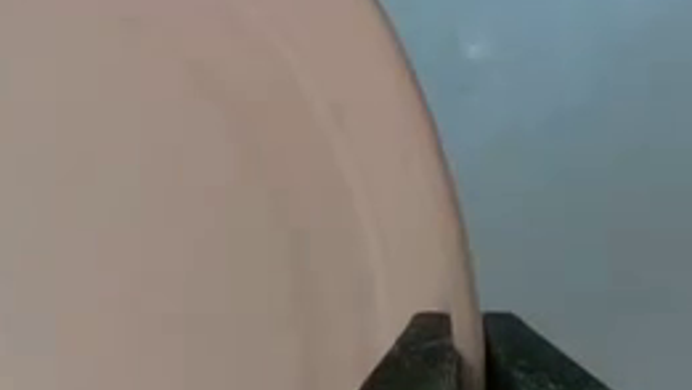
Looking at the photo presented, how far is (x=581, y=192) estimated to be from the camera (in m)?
0.239

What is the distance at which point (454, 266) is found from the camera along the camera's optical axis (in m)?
0.102

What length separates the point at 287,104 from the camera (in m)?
0.125

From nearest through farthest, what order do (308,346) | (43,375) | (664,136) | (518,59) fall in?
(308,346) → (43,375) → (664,136) → (518,59)

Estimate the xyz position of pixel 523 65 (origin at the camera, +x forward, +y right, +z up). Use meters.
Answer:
(0.252, 0.053, 0.038)

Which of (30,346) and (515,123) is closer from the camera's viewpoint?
(30,346)

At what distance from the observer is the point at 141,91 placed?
13.8cm

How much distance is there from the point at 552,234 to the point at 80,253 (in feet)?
0.470

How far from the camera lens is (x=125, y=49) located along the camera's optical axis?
0.454ft

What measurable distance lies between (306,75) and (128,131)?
0.116ft

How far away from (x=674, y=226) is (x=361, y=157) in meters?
0.134

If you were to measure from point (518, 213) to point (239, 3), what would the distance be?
0.146m

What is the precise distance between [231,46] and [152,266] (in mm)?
38

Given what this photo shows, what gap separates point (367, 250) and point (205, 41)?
4.1cm

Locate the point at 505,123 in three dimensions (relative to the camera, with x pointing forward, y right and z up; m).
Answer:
(0.256, 0.048, 0.021)

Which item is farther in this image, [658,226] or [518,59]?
[518,59]

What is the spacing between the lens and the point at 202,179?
0.442 feet

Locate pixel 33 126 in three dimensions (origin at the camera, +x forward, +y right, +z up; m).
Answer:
(0.149, -0.053, 0.012)

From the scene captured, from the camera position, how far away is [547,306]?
0.805ft

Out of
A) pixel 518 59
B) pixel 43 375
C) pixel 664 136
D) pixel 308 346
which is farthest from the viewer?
pixel 518 59

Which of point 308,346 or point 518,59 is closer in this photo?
point 308,346

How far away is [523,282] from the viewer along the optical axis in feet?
0.823

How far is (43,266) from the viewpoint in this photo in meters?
0.150
